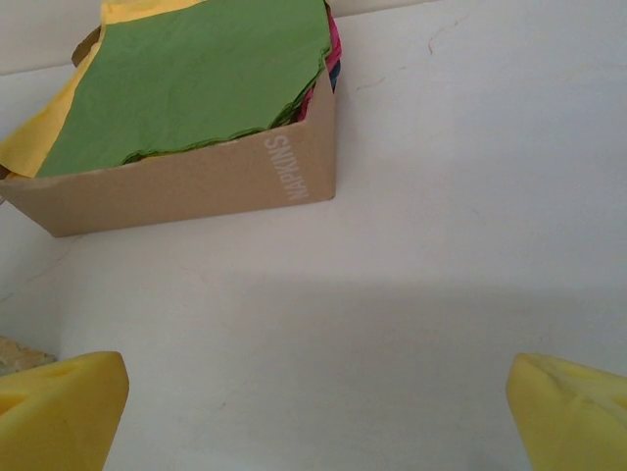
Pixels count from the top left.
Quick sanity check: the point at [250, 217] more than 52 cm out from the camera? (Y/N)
N.

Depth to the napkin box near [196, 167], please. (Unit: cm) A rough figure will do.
The napkin box near [196, 167] is at a depth of 21 cm.

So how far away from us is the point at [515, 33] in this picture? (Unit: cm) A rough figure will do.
The point at [515, 33] lies at roughly 29 cm from the camera.

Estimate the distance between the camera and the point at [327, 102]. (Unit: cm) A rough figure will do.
Measured from the camera, the point at [327, 102] is 23 cm away.

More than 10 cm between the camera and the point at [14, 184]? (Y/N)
Y.

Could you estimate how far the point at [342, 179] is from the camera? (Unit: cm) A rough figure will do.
The camera is separated from the point at [342, 179] by 24 cm.

